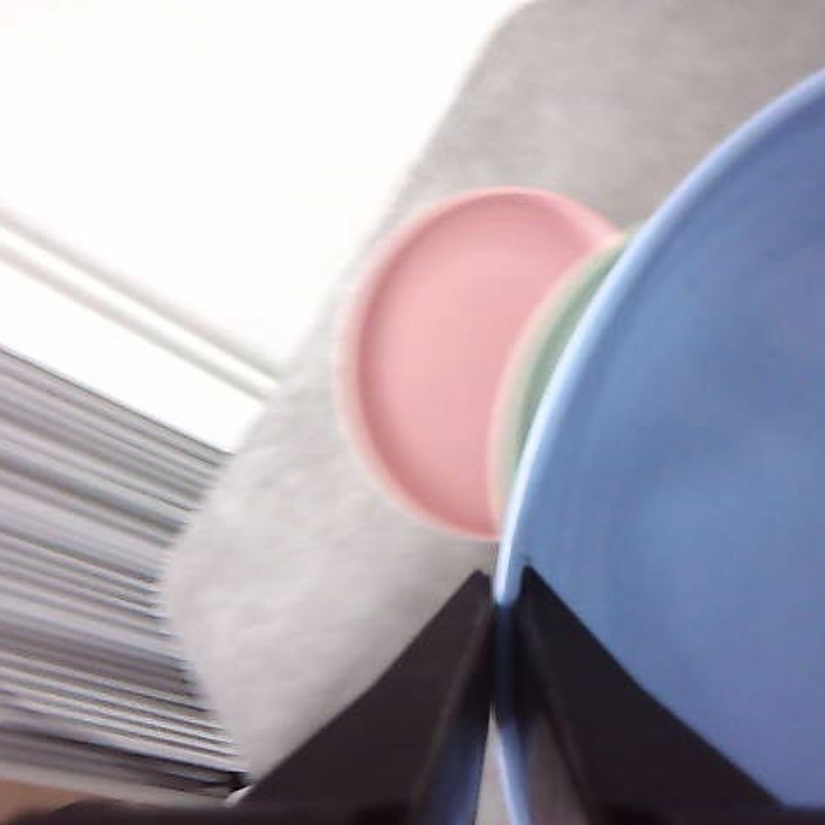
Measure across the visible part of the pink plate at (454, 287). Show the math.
True span: about 17.9 cm
Edges: (393, 494), (515, 189)
Apparent span = sqrt((515 - 393)^2 + (494 - 189)^2) = 328 px
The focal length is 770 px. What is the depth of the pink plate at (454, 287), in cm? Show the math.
Depth = focal length * true span / apparent span = 770 * 17.9 / 328 = 42.0 cm
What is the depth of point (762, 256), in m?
0.150
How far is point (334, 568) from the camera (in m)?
0.648
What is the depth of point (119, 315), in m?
1.389
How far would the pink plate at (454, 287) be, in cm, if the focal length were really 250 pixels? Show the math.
Depth = focal length * true span / apparent span = 250 * 17.9 / 328 = 13.6 cm
